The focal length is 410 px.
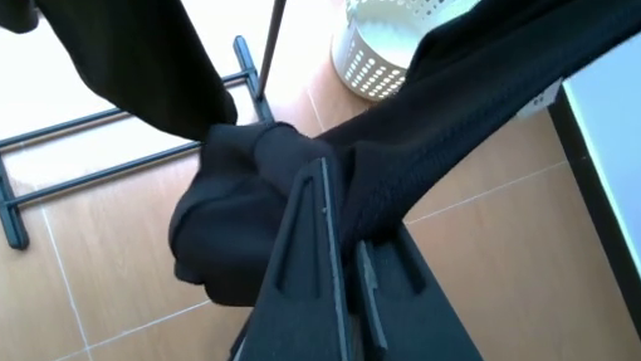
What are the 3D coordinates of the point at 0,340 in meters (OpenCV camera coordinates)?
(-0.847, 0.423, 1.025)

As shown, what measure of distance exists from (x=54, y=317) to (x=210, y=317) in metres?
0.417

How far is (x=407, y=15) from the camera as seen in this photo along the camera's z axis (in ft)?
4.538

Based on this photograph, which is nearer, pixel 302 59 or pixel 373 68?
pixel 373 68

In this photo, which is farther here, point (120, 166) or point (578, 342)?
point (578, 342)

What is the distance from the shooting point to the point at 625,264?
1461 millimetres

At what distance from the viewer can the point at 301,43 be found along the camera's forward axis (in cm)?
134.9

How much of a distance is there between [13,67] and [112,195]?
46.7 cm

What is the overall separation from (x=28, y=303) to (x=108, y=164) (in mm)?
433

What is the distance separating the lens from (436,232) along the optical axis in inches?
53.85

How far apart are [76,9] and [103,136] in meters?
0.858

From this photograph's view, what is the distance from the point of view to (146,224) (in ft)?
3.801

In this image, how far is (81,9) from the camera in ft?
1.310

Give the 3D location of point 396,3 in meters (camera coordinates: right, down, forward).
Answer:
(0.249, -0.583, 1.359)

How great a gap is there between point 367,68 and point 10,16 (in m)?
0.820

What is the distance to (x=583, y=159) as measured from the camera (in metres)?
1.484

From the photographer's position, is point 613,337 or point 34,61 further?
point 613,337

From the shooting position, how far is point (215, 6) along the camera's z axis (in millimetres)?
1300

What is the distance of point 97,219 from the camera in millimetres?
1129

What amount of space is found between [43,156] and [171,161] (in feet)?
1.158

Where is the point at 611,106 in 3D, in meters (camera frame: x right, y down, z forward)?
(0.935, -0.238, 1.341)
